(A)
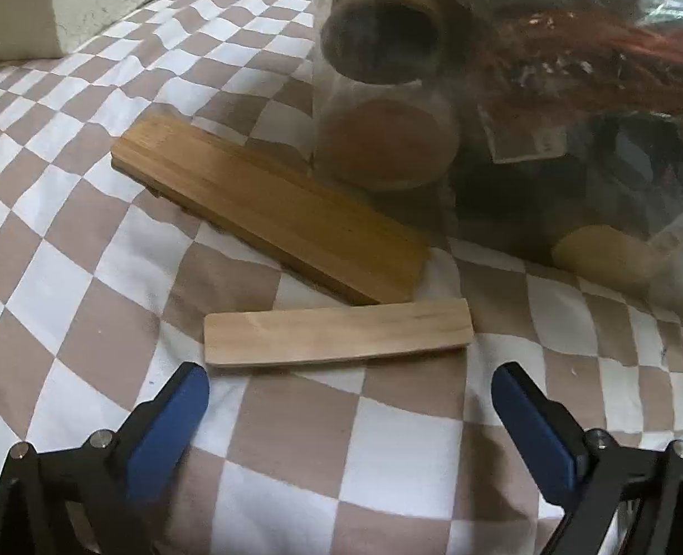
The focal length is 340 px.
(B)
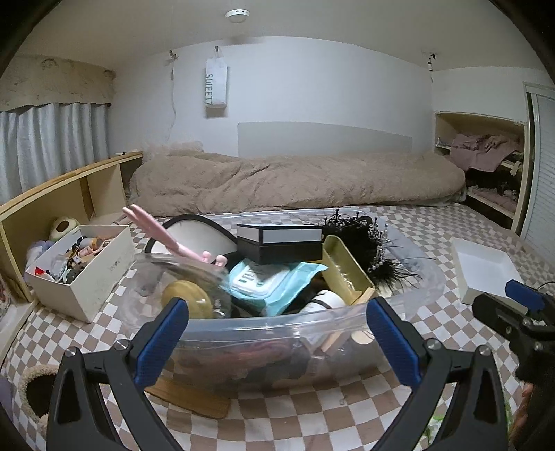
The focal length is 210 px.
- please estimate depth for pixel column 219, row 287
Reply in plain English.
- Estimated at 20.8 cm.
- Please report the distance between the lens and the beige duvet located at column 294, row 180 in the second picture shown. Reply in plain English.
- About 96.4 cm.
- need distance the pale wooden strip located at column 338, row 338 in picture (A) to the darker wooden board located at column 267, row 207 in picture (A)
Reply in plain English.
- Approximately 5.6 cm.
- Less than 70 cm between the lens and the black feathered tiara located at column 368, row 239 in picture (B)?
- yes
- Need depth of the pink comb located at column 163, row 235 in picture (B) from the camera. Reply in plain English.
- It's about 18.6 cm away.
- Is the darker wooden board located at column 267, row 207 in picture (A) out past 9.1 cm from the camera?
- yes
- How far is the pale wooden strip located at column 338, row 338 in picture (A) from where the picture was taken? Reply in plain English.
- Around 10.4 cm.
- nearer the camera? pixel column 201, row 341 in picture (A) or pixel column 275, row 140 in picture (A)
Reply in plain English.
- Pixel column 201, row 341 in picture (A) is the nearer one.
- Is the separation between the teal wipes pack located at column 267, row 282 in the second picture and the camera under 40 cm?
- yes
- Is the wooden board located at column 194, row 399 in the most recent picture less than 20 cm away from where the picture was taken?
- no
